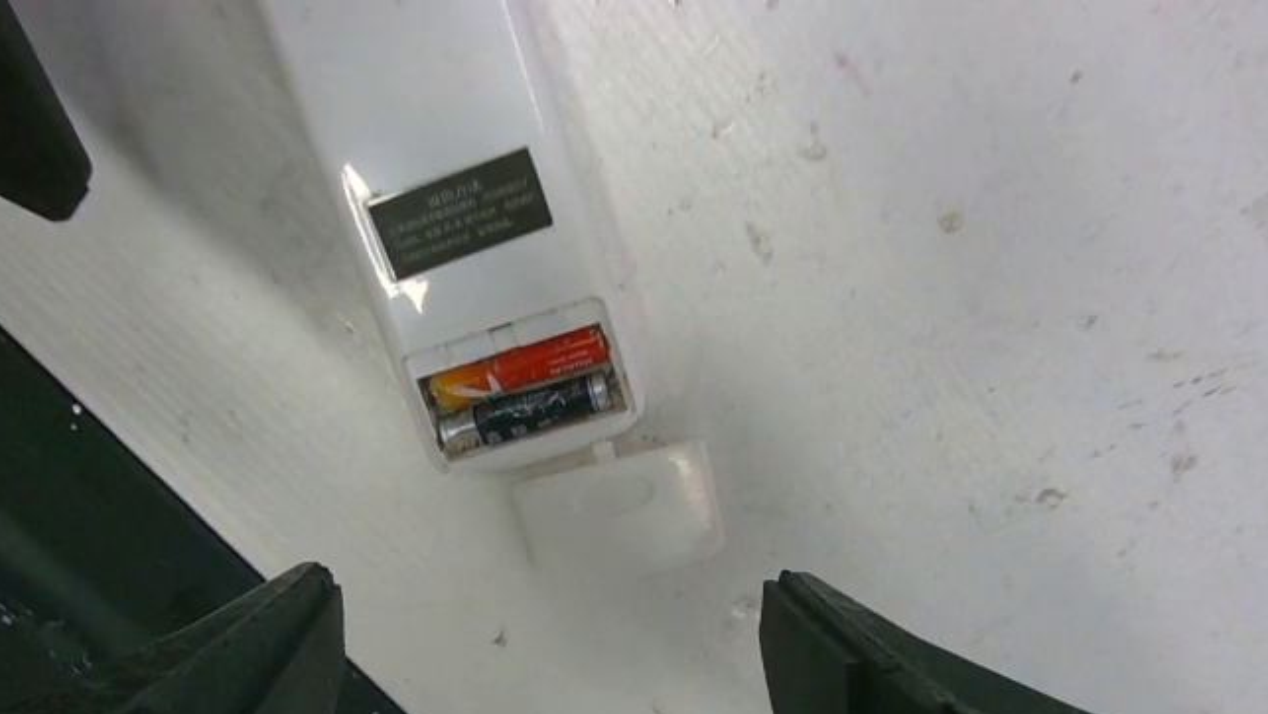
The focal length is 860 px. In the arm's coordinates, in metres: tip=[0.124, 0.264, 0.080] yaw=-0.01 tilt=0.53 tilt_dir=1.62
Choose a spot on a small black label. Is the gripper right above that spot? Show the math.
Small black label: at (478, 208)
Spot straight below the gripper: (564, 460)
Gap right in the picture ≈ -0.018 m
Gap up in the picture ≈ 0.059 m
Picture right, in the arm's axes = (cos(yaw), sin(yaw)) = (cos(-0.01), sin(-0.01)) = (1.000, -0.010)
Picture up, in the arm's axes = (-sin(yaw), cos(yaw)) = (0.010, 1.000)
Move = gap right * picture right + gap up * picture up = -0.018 * (1.000, -0.010) + 0.059 * (0.010, 1.000) = (-0.017, 0.059) m
Target = tip + move = (0.124, 0.264) + (-0.017, 0.059) = (0.107, 0.323) m
Distance to move = sqrt((-0.017)^2 + 0.059^2) = 0.061 m
Lined up (within 0.02 m)? 0.061 >= 0.02, so no
